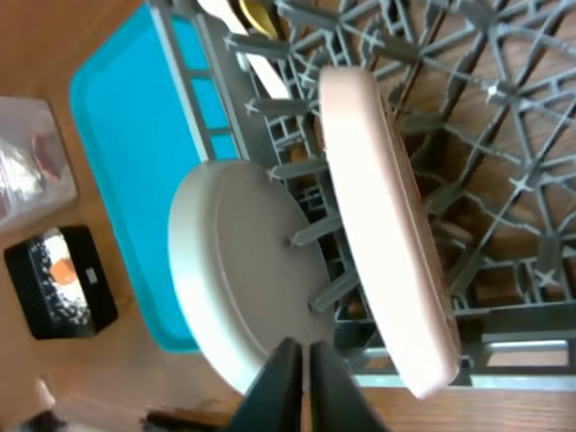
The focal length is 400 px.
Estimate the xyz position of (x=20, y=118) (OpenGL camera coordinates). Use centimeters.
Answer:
(-39.3, 14.3, -59.8)

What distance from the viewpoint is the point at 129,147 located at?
0.549 meters

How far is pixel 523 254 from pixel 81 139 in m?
0.571

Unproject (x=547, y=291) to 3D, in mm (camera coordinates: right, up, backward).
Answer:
(190, -55, -284)

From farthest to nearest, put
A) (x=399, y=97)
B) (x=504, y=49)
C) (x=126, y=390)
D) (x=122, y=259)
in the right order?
(x=126, y=390)
(x=122, y=259)
(x=399, y=97)
(x=504, y=49)

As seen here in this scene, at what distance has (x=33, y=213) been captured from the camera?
2.132 ft

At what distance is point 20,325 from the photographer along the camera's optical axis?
0.923 m

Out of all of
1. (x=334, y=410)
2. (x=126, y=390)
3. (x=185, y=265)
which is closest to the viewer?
(x=334, y=410)

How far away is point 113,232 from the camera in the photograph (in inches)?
23.10

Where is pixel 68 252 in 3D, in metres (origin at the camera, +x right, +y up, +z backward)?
(-0.354, -0.060, -0.657)

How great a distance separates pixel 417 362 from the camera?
0.156 metres

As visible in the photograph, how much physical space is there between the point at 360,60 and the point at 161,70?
261mm

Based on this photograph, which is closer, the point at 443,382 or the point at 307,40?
the point at 443,382

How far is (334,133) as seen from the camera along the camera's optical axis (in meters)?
0.160

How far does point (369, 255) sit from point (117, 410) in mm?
771

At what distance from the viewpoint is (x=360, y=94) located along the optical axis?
169 millimetres

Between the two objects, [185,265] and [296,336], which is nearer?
[185,265]

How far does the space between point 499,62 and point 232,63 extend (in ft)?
0.718

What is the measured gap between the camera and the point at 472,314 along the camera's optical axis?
1.022 feet

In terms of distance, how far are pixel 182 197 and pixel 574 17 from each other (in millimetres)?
270

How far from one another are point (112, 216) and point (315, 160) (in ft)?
1.222

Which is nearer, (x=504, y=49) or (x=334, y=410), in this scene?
(x=334, y=410)

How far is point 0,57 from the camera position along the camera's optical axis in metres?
0.712
